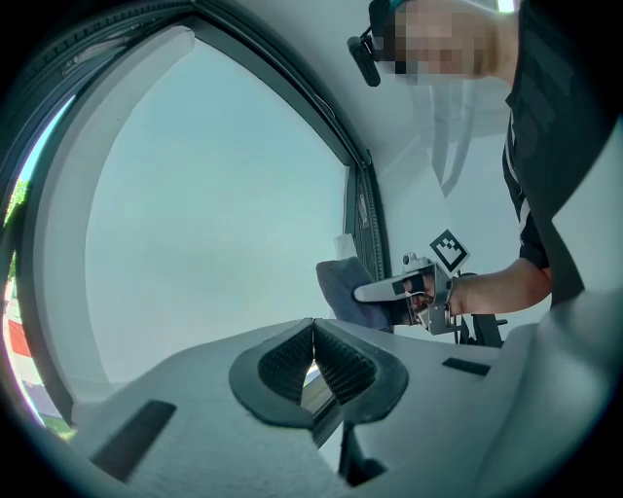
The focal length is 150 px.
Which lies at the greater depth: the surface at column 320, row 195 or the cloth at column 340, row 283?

The surface at column 320, row 195

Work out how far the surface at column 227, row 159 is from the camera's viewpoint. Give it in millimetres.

Approximately 242 millimetres

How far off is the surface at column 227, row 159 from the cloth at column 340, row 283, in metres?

Approximately 0.316 metres

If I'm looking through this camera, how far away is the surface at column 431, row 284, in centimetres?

Approximately 17.4 centimetres

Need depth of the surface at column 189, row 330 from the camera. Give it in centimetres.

Approximately 18.8 centimetres

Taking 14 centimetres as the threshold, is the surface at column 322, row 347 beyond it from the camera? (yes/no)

No

